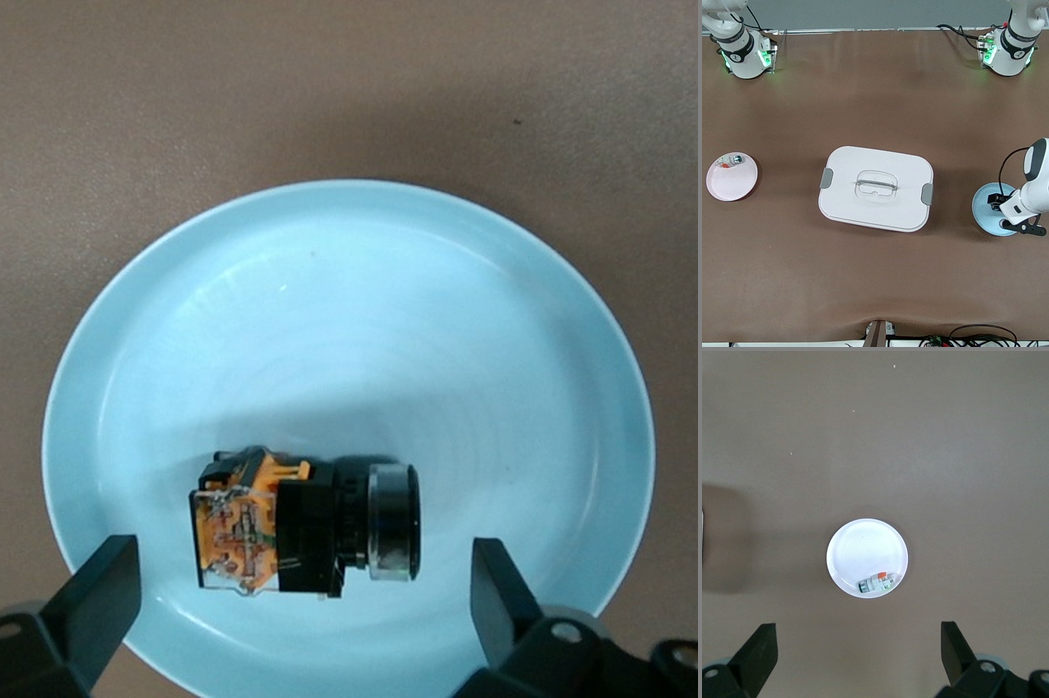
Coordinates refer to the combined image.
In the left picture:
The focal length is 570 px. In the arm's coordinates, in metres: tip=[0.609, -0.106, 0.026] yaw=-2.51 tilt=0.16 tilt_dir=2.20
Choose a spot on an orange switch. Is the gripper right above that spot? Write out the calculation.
Orange switch: pixel (304, 520)
Where the gripper would land: (305, 568)
Gap right in the image ≈ 0.001 m
Gap up in the image ≈ 0.014 m
Image right, in the arm's axes = (cos(yaw), sin(yaw)) = (cos(-2.51), sin(-2.51)) = (-0.807, -0.590)
Image up, in the arm's axes = (-sin(yaw), cos(yaw)) = (0.590, -0.807)
Move = gap right · image right + gap up · image up = 0.001 · (-0.807, -0.590) + 0.014 · (0.590, -0.807) = (0.007, -0.012) m
Goal = tip + move = (0.609, -0.106) + (0.007, -0.012) = (0.616, -0.118) m
Length of the move = √(0.007² + (-0.012)²) = 0.014 m
Lined up (within 0.02 m)? 0.014 < 0.02, so yes
